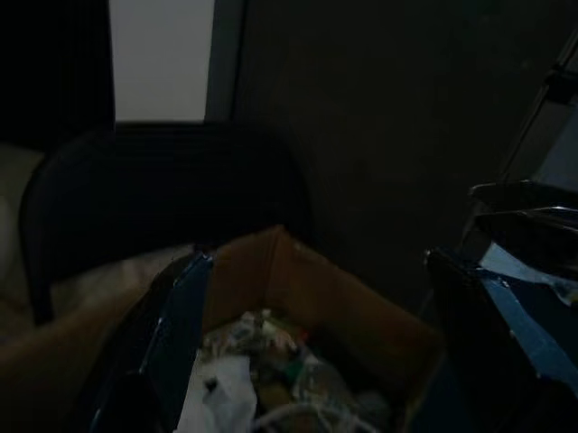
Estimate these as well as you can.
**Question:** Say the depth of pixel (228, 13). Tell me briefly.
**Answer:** The camera is separated from pixel (228, 13) by 59.7cm.

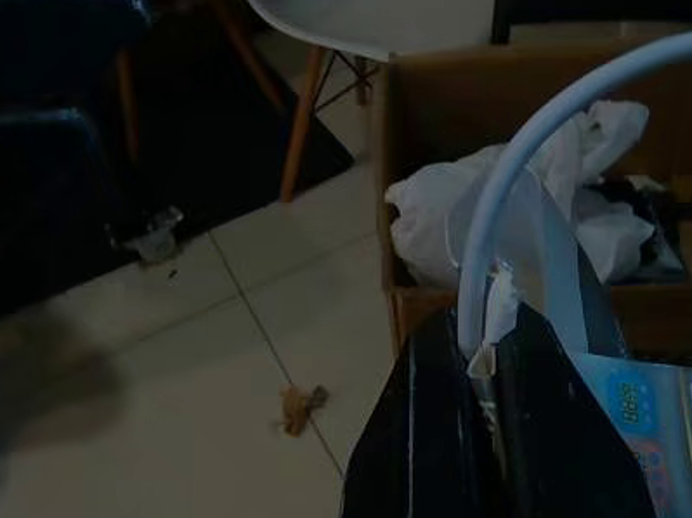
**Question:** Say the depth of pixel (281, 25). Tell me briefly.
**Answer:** The camera is separated from pixel (281, 25) by 98.7cm.

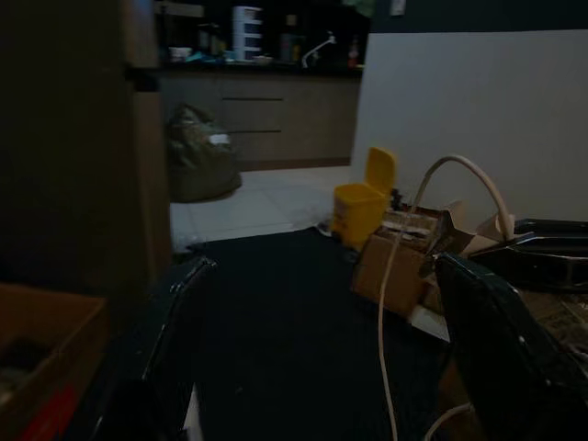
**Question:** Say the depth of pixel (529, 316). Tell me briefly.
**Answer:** The camera is separated from pixel (529, 316) by 7.8cm.

